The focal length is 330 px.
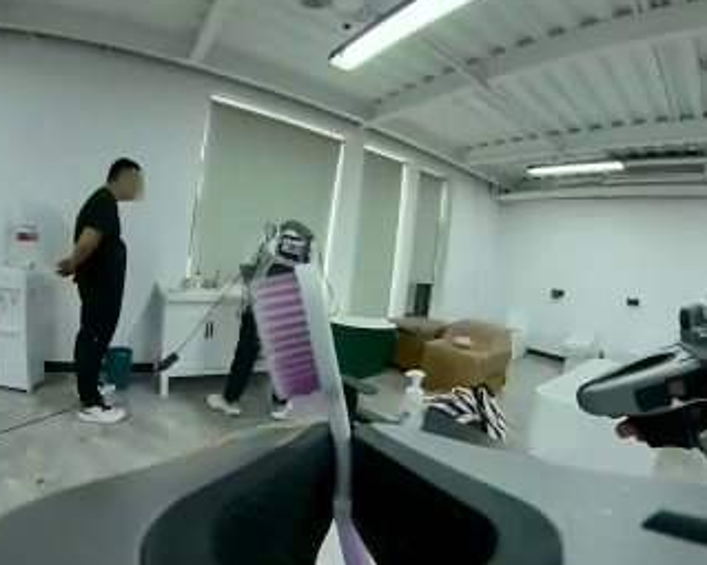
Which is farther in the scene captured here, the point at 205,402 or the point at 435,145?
the point at 435,145

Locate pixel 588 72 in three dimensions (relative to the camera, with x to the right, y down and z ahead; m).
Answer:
(1.862, -1.617, 2.061)

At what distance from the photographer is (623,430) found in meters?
0.256

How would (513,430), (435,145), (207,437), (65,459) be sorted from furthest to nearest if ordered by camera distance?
(435,145) > (513,430) > (207,437) > (65,459)

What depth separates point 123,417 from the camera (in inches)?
69.79

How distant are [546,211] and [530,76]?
2.942m

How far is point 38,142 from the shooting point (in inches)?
70.96

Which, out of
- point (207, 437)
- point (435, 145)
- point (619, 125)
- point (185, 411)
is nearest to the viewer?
point (207, 437)

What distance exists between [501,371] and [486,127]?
2671 millimetres

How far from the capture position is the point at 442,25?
191.2 cm

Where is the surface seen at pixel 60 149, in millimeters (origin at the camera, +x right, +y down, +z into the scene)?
(-2227, -1006, 1921)

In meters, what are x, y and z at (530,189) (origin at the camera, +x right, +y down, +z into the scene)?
(2.869, -1.475, 4.973)

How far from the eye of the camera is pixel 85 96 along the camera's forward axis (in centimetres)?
195.5

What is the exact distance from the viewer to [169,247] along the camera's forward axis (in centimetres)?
257.0

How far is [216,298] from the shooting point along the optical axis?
2.385 metres

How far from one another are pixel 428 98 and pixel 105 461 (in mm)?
3471

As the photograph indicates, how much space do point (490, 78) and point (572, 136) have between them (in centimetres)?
164.1

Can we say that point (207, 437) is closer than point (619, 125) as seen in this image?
Yes

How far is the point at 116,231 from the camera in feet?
5.512

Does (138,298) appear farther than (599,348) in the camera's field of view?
No

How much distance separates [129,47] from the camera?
6.347ft

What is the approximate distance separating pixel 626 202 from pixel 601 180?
0.476 m

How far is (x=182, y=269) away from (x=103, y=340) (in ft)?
3.472
